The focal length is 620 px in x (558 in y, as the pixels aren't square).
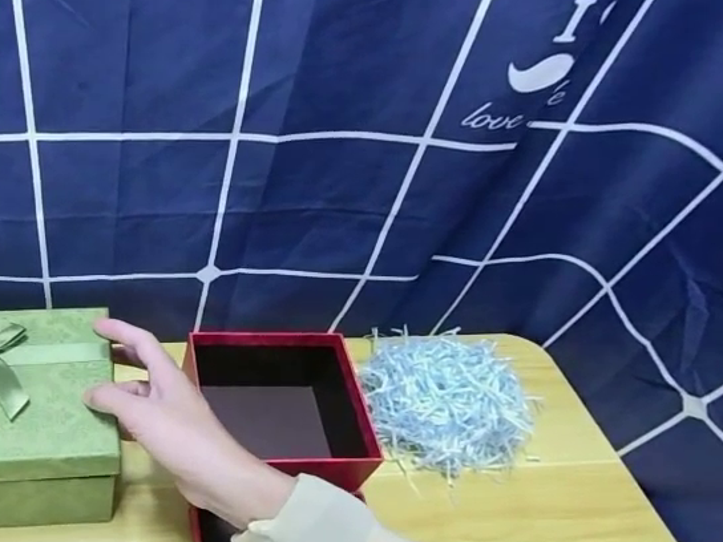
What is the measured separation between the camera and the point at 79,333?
0.447 m

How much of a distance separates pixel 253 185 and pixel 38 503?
339mm

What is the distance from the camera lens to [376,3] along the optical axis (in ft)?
1.539

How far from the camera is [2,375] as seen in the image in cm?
38.7

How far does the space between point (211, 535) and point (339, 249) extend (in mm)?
312

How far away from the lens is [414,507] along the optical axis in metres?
0.594

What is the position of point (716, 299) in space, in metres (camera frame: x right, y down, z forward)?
(0.274, 0.032, 0.625)

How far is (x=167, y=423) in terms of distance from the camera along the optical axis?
367 millimetres

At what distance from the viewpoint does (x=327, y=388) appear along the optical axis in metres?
0.630

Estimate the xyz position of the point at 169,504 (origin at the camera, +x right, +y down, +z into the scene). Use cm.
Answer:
(-16.0, 22.8, 50.8)

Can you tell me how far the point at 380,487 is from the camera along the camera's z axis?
0.603m

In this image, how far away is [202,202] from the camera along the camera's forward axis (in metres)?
0.530

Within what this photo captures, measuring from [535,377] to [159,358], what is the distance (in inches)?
19.35

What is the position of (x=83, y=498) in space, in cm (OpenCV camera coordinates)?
(-20.5, 19.4, 42.4)

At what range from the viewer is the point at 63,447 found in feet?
1.210

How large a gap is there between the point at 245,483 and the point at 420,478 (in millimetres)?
302

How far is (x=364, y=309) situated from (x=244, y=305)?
0.413ft
